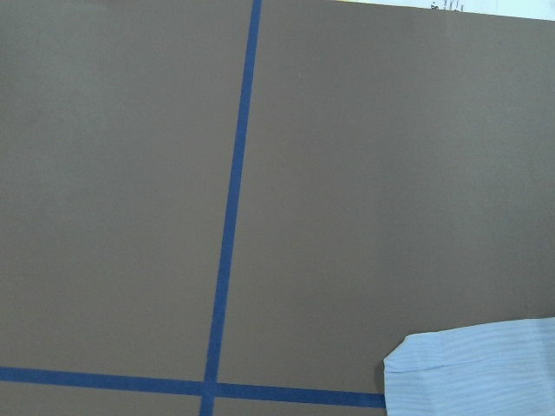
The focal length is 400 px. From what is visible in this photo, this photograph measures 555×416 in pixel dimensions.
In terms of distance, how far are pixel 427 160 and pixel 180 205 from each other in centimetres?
23.3

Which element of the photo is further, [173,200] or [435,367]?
[173,200]

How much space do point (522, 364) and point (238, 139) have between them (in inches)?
12.07

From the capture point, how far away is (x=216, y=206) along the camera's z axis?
0.358 meters

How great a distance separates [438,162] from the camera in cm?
38.2

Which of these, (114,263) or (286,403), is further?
(114,263)

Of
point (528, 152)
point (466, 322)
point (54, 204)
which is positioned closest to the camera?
point (466, 322)

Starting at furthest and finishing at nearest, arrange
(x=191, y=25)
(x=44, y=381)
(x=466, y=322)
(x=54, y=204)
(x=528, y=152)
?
1. (x=191, y=25)
2. (x=528, y=152)
3. (x=54, y=204)
4. (x=466, y=322)
5. (x=44, y=381)

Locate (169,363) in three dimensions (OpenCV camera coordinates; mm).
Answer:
(-84, 119, 312)

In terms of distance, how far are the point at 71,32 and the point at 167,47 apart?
0.337 ft

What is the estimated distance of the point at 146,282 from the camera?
33.2 centimetres

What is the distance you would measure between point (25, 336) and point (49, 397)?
0.051 metres

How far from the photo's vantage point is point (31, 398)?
300 millimetres

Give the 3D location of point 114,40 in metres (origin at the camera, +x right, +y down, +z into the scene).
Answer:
(-0.170, -0.177, 0.418)

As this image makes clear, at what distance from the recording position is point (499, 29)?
1.450 ft

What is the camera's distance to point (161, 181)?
1.195 ft

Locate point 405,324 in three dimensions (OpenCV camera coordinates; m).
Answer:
(0.104, 0.093, 0.329)

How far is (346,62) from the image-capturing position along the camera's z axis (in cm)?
41.9

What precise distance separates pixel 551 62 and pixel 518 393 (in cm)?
33.9

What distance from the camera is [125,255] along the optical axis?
340 mm

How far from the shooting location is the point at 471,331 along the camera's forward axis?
327mm

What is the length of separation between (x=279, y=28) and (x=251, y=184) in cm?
18.5
